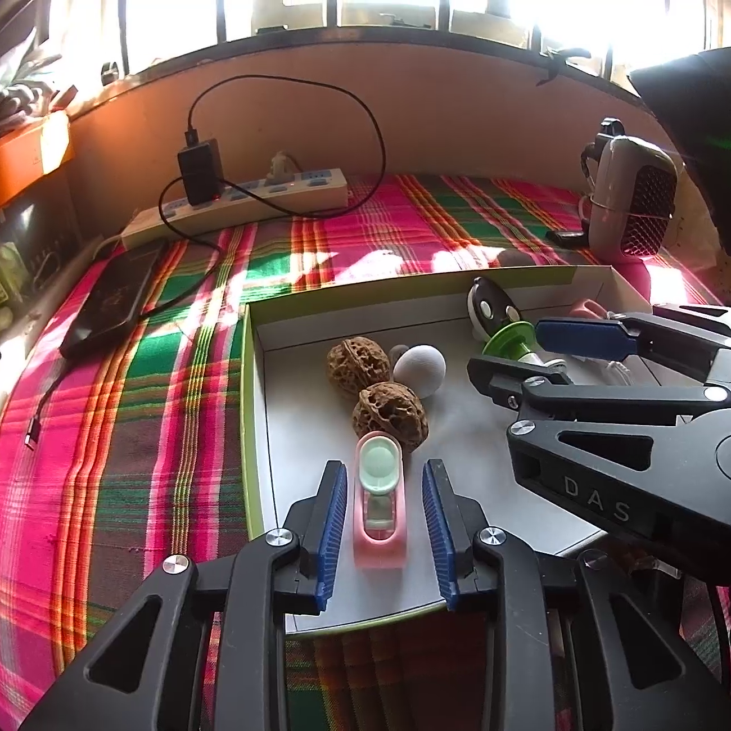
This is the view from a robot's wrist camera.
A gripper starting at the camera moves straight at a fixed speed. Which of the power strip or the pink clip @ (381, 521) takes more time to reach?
The power strip
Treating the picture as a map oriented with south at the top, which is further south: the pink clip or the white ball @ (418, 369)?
The white ball
